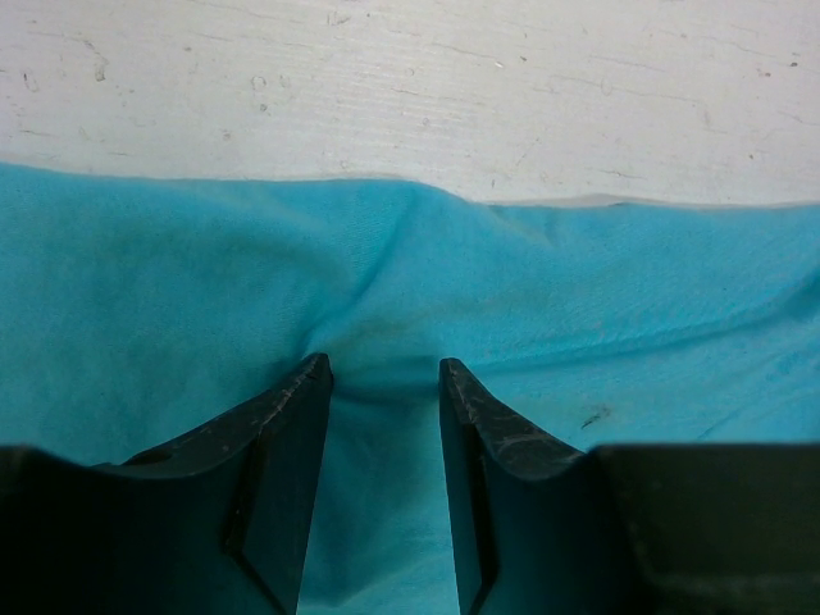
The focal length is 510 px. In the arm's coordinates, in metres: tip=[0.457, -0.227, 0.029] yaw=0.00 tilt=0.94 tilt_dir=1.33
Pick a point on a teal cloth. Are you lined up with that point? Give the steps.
Teal cloth: at (160, 300)
Spot straight below the gripper: (378, 367)
Offset right in the picture: about -0.062 m
Offset up in the picture: about 0.020 m
Picture right, in the arm's axes = (cos(yaw), sin(yaw)) = (cos(0.00), sin(0.00)) = (1.000, 0.000)
Picture up, in the arm's axes = (-sin(yaw), cos(yaw)) = (0.000, 1.000)
Move = offset right * picture right + offset up * picture up = -0.062 * (1.000, 0.000) + 0.020 * (0.000, 1.000) = (-0.062, 0.020) m
Goal = tip + move = (0.457, -0.227) + (-0.062, 0.020) = (0.395, -0.207) m
Length of the move = sqrt((-0.062)^2 + 0.020^2) = 0.065 m
Lined up (within 0.02 m)? 0.065 >= 0.02, so no
